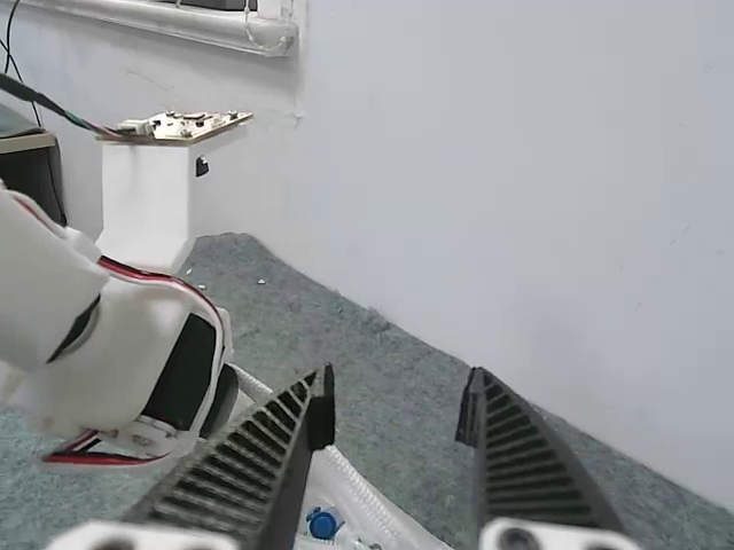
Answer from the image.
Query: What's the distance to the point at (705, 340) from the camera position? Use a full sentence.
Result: The estimated depth of the point at (705, 340) from the camera is 38.5 centimetres.
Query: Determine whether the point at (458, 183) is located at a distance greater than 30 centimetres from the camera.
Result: Yes.
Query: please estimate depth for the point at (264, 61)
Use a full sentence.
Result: Measured from the camera, the point at (264, 61) is 58.3 centimetres away.
